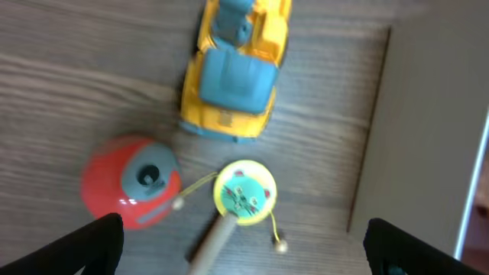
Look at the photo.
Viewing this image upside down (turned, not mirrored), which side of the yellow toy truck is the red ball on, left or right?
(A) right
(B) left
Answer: (A)
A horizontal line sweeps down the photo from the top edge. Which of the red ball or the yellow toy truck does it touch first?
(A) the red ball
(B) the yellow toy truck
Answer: (B)
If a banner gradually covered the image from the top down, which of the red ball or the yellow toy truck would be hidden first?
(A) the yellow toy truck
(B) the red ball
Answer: (A)
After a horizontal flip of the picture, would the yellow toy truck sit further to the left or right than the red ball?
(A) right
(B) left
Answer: (B)
